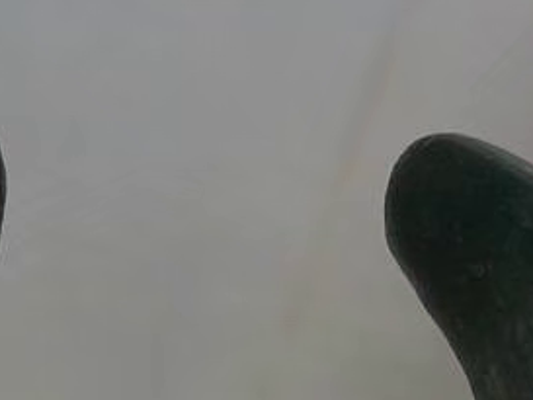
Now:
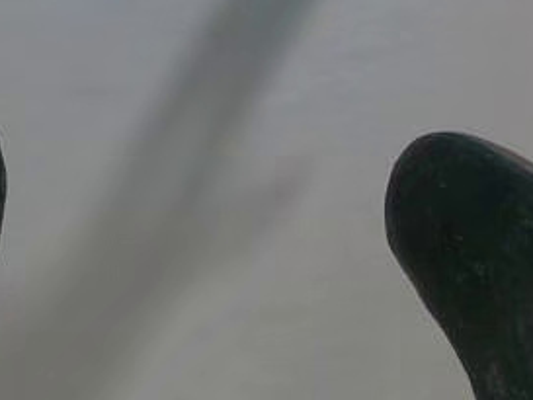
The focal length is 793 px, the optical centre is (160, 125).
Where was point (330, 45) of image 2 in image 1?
out of view
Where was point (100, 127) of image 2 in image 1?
out of view
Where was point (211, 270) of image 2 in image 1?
out of view
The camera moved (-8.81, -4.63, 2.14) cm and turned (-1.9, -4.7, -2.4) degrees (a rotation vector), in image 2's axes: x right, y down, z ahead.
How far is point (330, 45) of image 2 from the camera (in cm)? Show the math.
In image 1: out of view, so can't triangulate
Estimated depth ≈ 34.1 cm
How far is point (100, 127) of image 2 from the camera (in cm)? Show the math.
In image 1: out of view, so can't triangulate
Estimated depth ≈ 33.5 cm
